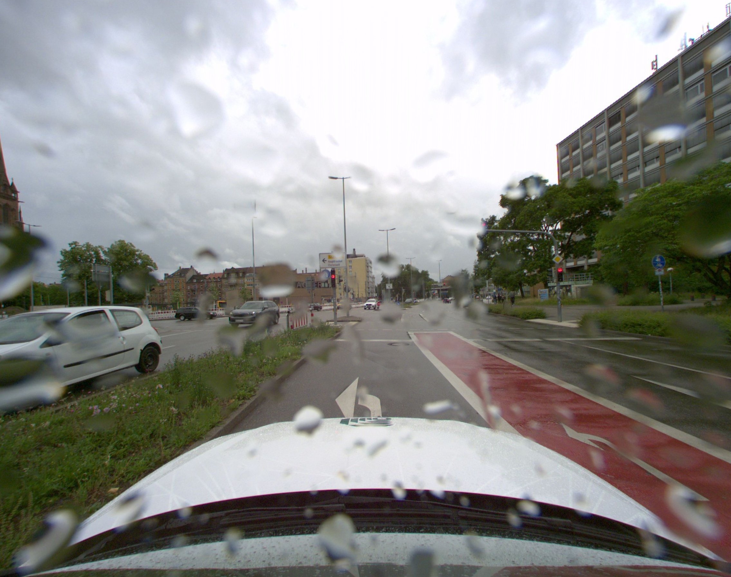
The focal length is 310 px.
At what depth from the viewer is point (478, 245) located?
192 feet

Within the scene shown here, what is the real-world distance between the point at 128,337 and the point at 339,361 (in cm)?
442

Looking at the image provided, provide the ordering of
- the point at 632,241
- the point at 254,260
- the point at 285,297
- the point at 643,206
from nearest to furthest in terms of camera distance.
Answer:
the point at 643,206
the point at 632,241
the point at 254,260
the point at 285,297

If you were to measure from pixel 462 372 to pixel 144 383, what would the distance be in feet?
18.9

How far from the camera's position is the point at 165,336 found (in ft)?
23.5

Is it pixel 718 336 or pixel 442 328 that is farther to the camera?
pixel 442 328

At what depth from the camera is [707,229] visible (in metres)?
17.2

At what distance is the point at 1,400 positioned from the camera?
4.37 metres

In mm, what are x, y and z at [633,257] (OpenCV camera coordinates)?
(14820, -1678, 17574)

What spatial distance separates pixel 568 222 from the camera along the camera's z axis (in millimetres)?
53910

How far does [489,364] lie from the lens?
7152 millimetres

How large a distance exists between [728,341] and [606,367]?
5612 mm

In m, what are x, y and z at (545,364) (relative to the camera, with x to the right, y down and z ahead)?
(4.11, 1.72, 7.14)

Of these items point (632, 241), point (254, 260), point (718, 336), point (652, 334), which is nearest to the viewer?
point (718, 336)

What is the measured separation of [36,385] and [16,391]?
250mm

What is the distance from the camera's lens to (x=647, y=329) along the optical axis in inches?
443

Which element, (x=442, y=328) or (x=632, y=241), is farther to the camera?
(x=632, y=241)

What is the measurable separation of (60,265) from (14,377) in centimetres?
10459

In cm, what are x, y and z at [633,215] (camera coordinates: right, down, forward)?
(1409, -379, 1677)

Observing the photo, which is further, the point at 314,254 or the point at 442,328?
the point at 314,254

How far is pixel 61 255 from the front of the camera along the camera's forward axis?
78.5 metres

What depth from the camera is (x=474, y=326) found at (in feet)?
56.3

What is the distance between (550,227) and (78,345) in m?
60.8
